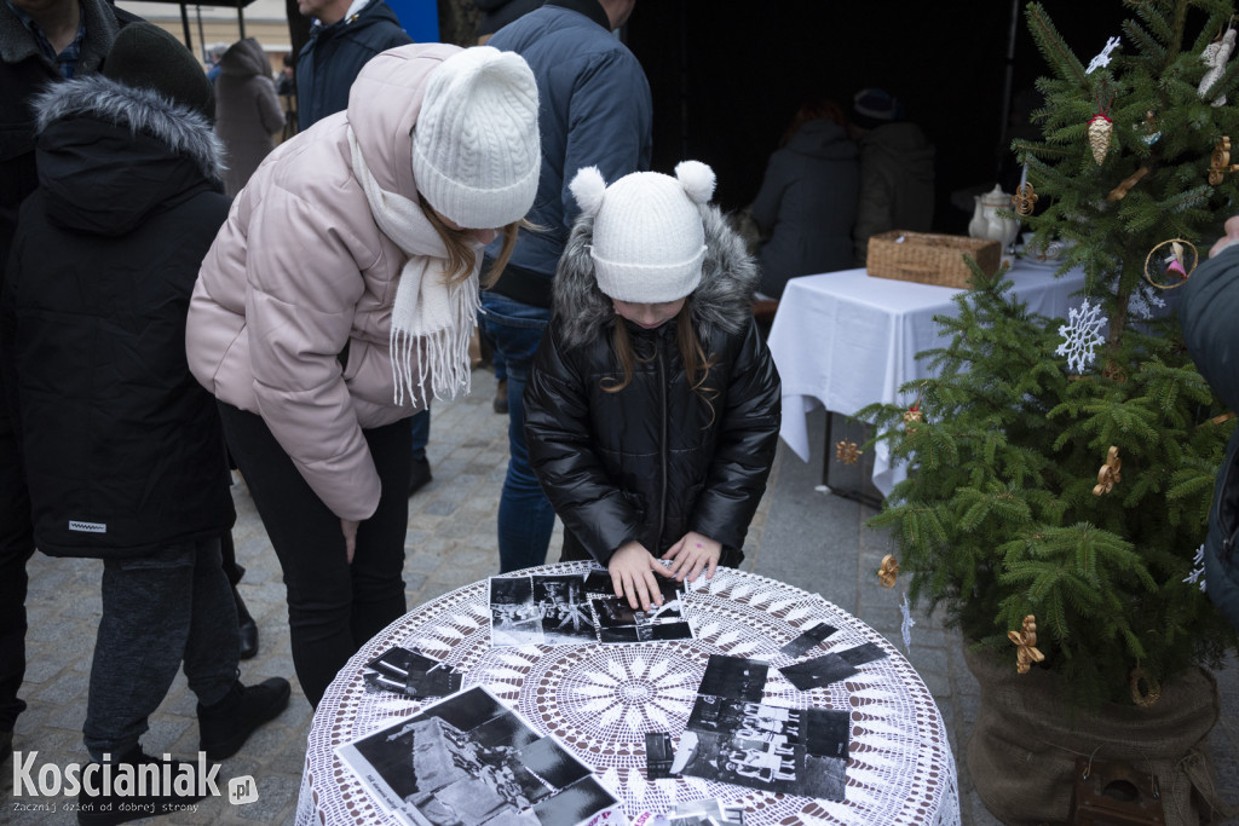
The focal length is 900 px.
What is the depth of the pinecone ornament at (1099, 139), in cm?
182.0
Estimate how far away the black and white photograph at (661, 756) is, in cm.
135.6
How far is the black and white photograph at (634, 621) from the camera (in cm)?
173.7
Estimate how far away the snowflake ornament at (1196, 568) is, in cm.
184.1
